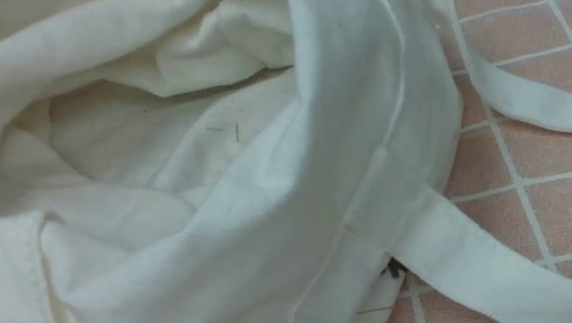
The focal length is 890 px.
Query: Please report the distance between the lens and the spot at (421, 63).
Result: 26.6 cm.
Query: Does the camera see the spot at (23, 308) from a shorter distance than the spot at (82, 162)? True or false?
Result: True.
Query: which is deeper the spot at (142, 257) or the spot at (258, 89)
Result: The spot at (258, 89).
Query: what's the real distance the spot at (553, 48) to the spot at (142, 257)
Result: 23.9 cm.
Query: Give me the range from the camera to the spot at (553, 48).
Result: 38.4 cm.
